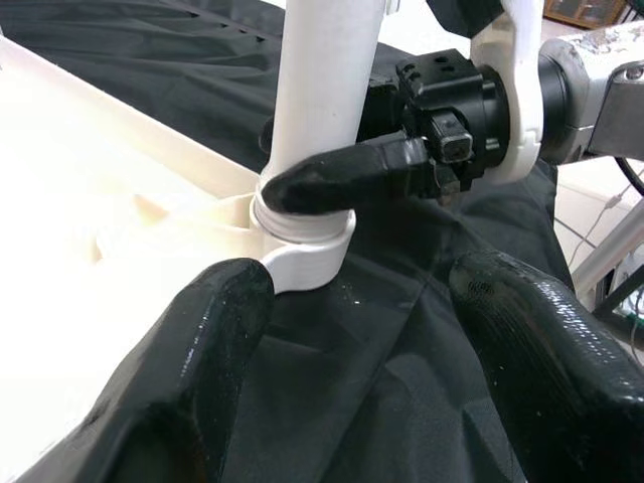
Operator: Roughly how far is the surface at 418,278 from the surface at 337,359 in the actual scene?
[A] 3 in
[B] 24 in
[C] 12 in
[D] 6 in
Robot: A
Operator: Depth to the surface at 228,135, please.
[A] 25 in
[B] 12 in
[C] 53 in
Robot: B
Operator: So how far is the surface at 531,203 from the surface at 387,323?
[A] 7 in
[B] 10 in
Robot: A
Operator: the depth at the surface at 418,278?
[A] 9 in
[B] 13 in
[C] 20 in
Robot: A
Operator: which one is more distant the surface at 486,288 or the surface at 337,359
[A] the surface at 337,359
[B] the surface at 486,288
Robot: A
